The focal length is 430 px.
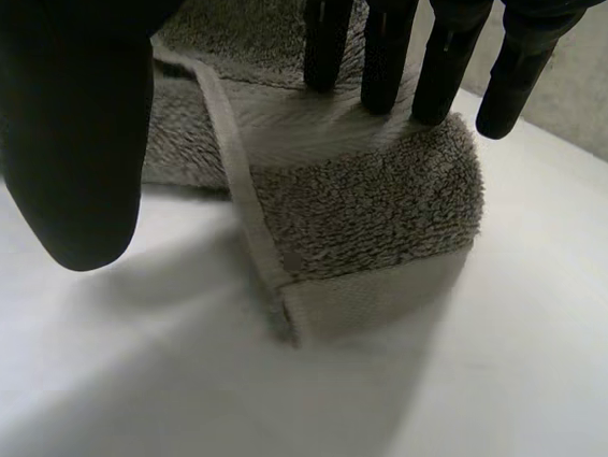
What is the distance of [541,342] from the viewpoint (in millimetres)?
164

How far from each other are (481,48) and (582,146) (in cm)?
17.2

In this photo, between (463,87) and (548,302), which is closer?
(548,302)

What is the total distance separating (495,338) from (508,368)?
0.041 ft

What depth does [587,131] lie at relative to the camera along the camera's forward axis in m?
0.49

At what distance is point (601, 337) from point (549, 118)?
16.38 inches

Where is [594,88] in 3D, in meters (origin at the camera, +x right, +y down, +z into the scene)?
(0.335, -0.161, 0.476)

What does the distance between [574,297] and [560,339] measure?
3.9 centimetres

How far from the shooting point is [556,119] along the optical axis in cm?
50.7

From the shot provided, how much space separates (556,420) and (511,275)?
72 millimetres

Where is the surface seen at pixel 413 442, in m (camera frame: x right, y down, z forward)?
(0.032, 0.062, 0.121)

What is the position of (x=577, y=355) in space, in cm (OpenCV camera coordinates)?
(10.9, 5.1, 16.4)

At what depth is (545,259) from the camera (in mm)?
217

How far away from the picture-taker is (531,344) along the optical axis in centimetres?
16.1

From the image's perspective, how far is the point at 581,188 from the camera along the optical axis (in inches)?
13.89

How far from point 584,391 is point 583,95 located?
1.499ft

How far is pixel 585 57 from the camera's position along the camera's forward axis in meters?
0.47

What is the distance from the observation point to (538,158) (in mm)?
383

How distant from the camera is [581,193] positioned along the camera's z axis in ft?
1.12
